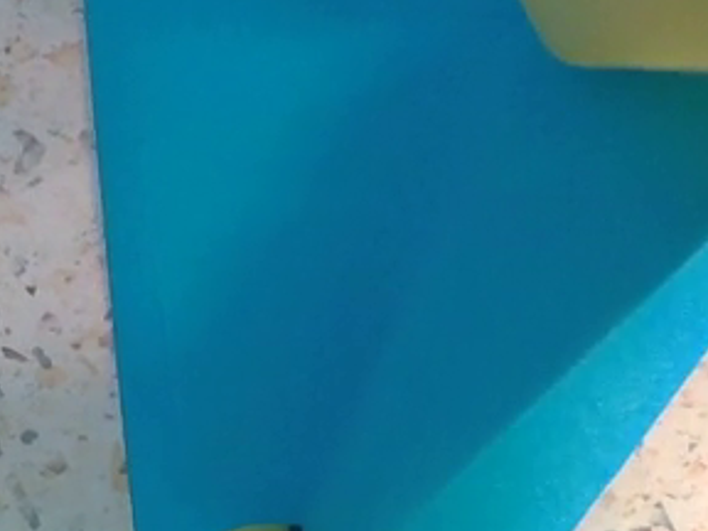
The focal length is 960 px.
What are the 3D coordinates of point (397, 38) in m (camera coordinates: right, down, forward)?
(0.005, -0.026, 0.111)

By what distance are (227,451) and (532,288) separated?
3.8 centimetres

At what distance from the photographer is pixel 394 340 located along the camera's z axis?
107 millimetres

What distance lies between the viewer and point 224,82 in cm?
11.1

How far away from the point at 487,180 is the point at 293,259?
2.3cm

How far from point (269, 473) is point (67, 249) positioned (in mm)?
35

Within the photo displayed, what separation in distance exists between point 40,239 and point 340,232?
3.5cm

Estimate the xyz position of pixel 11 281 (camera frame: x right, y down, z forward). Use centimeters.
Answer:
(-4.0, 0.2, 10.9)

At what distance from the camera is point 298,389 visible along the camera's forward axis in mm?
106

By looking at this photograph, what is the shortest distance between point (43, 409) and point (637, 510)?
0.220 feet

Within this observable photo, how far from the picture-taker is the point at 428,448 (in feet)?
0.346

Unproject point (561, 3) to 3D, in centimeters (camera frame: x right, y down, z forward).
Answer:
(1.3, -1.7, 6.3)

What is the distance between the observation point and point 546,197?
10.6cm

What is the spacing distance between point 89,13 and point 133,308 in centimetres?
3.6

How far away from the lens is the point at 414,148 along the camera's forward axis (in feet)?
0.358

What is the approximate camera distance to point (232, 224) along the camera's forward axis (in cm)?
10.9

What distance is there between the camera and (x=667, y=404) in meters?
0.108

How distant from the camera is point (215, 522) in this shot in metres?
0.105
